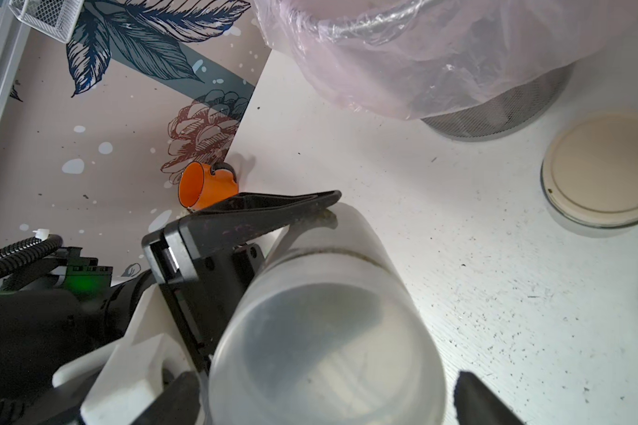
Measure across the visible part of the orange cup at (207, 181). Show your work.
True size: about 11.6 cm
Edges: (178, 193), (233, 172)
Size in pixels = sqrt((233 - 178)^2 + (193 - 172)^2) = 59 px
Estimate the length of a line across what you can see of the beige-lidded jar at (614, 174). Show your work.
True size: about 7.9 cm
Edges: (614, 112), (614, 227)
Size in pixels = 227 - 112 = 115 px
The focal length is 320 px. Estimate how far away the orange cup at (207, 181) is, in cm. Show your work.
Distance = focal length * true size / size in pixels = 320 * 11.6 / 59 = 62.9 cm
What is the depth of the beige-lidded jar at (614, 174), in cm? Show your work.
Distance = focal length * true size / size in pixels = 320 * 7.9 / 115 = 22.0 cm
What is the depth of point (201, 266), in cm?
16.7
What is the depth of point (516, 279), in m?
0.351
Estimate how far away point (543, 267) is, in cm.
33.9
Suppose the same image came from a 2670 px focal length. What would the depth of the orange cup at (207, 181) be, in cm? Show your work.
Distance = focal length * true size / size in pixels = 2670 * 11.6 / 59 = 524.9 cm
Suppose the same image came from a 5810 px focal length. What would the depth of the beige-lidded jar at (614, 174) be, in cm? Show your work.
Distance = focal length * true size / size in pixels = 5810 * 7.9 / 115 = 399.1 cm
